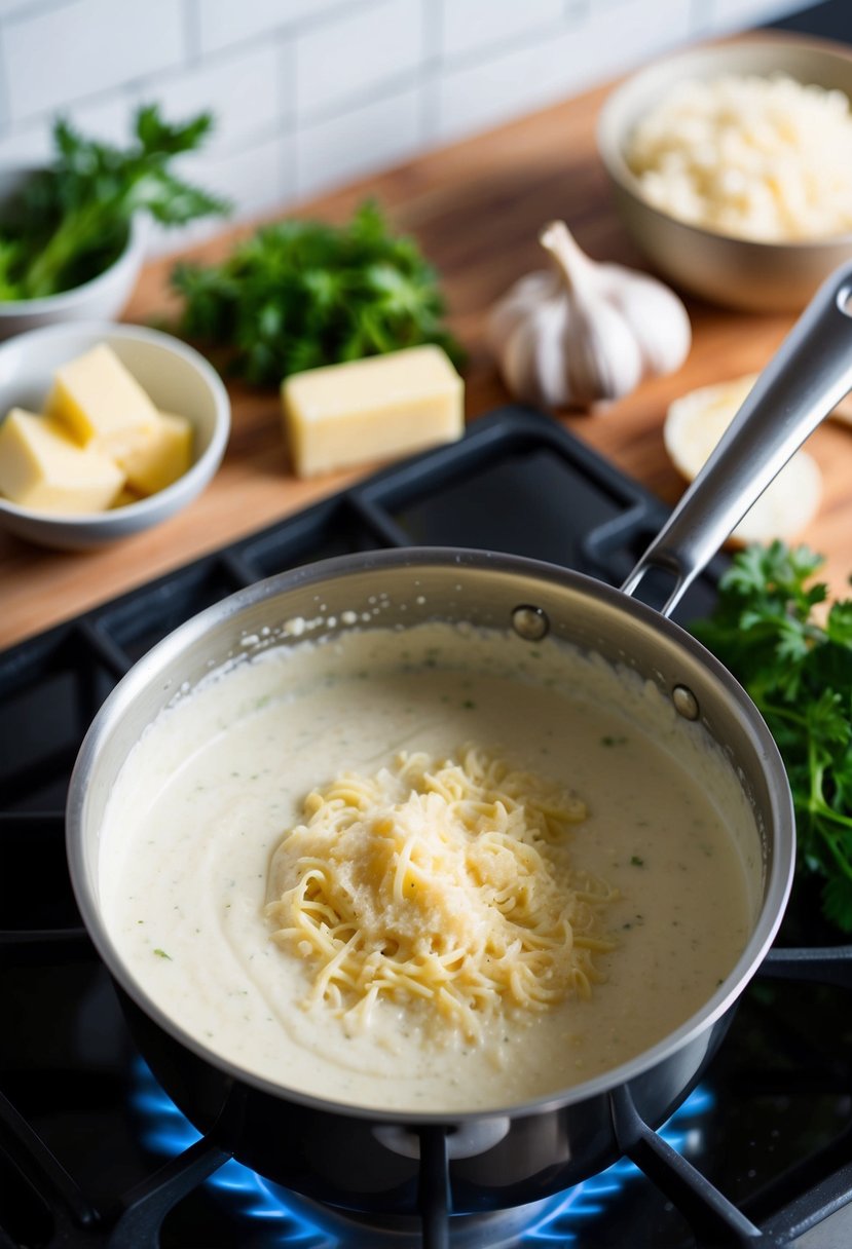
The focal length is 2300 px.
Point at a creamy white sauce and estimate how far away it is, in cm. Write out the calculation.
Position in the image: (360, 724)
Edges: (100, 860), (754, 855)
Size in pixels = √((754 - 100)² + (860 - 855)²) = 654 px
Physical size ≈ 18.5 cm
Depth = focal length × physical size / size in pixels = 2300 × 18.5 / 654 = 65.1 cm
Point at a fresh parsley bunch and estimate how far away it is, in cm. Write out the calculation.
Position in the image: (313, 298)
Edges: (184, 307), (439, 288)
Size in pixels = √((439 - 184)² + (307 - 288)²) = 256 px
Physical size ≈ 9.0 cm
Depth = focal length × physical size / size in pixels = 2300 × 9.0 / 256 = 80.9 cm
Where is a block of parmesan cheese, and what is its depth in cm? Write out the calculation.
Position in the image: (371, 409)
Edges: (285, 429), (462, 387)
Size in pixels = √((462 - 285)² + (429 - 387)²) = 182 px
Physical size ≈ 6.2 cm
Depth = focal length × physical size / size in pixels = 2300 × 6.2 / 182 = 78.4 cm
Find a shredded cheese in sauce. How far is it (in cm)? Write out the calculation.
Position in the image: (439, 891)
Edges: (271, 878), (612, 898)
Size in pixels = √((612 - 271)² + (898 - 878)²) = 342 px
Physical size ≈ 9.1 cm
Depth = focal length × physical size / size in pixels = 2300 × 9.1 / 342 = 61.2 cm
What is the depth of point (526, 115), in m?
0.954
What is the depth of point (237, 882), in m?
0.638
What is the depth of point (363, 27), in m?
0.895
